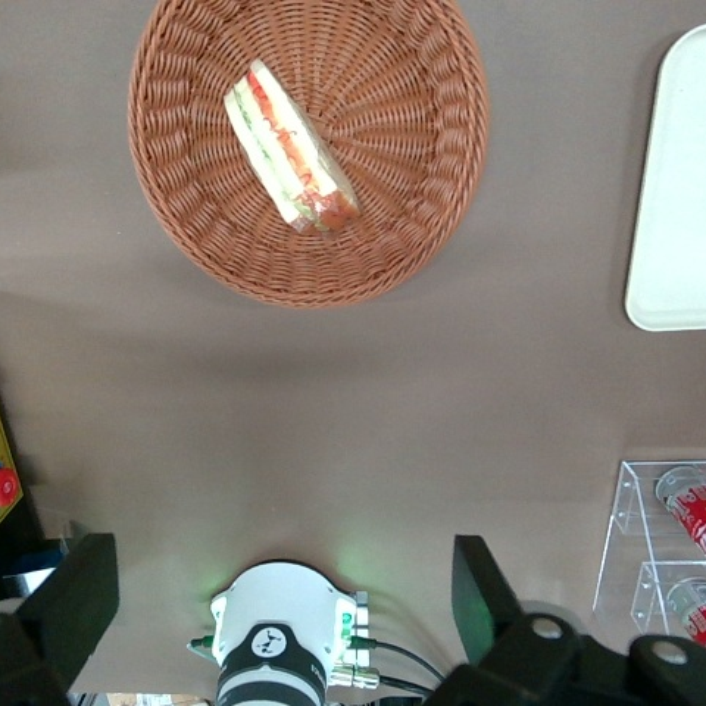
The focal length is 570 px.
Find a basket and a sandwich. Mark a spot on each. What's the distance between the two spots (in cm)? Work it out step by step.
Basket: pixel (384, 74), depth: about 47.7 cm
Sandwich: pixel (306, 184), depth: about 41.3 cm
Difference across the image: about 12.9 cm
Depth difference = 47.7 - 41.3 = 6.4 cm
Total distance = sqrt(difference across the image^2 + depth difference^2) = sqrt(12.9^2 + 6.4^2) = 14.4 cm
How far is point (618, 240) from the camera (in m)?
0.54
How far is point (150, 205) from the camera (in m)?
0.49
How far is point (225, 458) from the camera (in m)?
0.66
